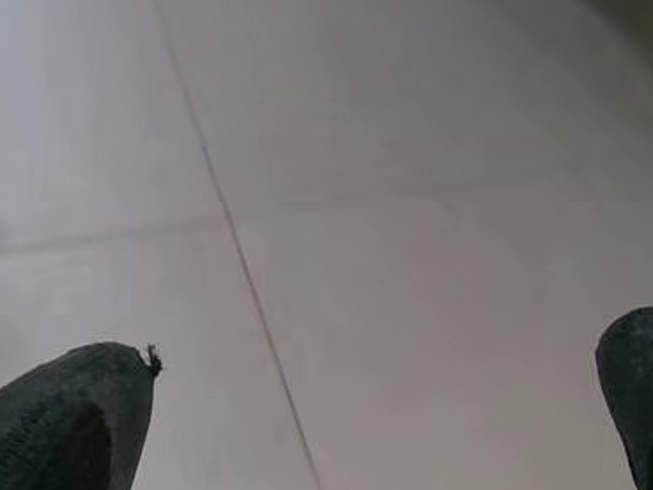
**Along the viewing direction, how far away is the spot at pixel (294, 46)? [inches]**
about 32.3in

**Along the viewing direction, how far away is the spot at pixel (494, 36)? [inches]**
about 35.4in

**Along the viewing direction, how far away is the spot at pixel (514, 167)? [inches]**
about 31.8in

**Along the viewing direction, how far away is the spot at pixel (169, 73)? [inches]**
about 30.2in

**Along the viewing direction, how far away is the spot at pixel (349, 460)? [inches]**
about 22.8in

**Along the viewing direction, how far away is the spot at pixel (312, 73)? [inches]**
about 31.9in

